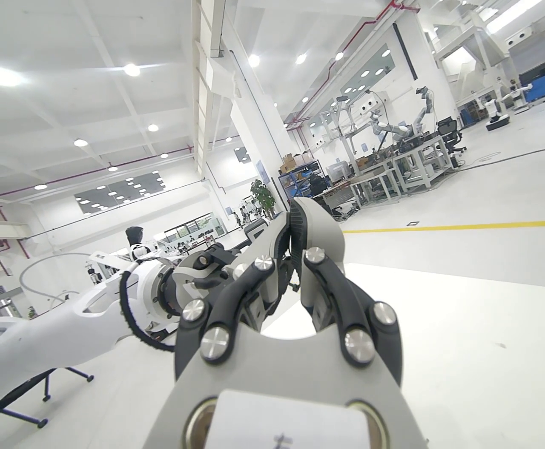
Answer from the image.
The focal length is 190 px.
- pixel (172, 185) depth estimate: 6.86 meters.
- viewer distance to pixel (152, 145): 6.28 meters.
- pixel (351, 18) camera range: 4.74 meters.
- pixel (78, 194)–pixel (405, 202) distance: 8.84 meters.
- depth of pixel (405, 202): 3.37 meters.
